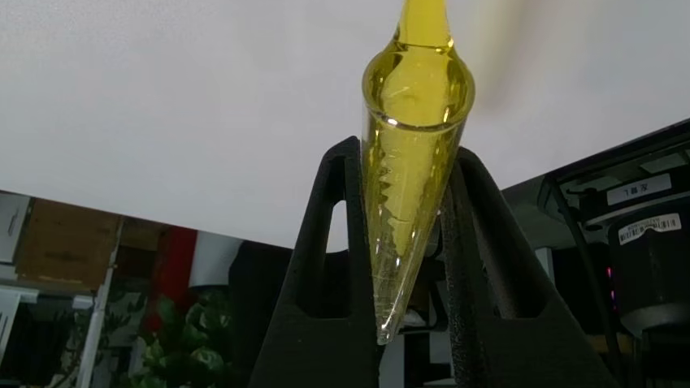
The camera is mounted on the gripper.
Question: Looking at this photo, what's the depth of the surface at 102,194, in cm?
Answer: About 39.8 centimeters.

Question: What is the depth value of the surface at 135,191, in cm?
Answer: Estimated at 38.6 centimeters.

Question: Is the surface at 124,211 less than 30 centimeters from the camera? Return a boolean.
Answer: False

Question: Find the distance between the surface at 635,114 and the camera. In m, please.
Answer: Depth: 0.249 meters.

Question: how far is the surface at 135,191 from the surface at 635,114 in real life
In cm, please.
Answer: About 32.7 centimeters.

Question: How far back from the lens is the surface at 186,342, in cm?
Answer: It's 212.6 centimeters away.

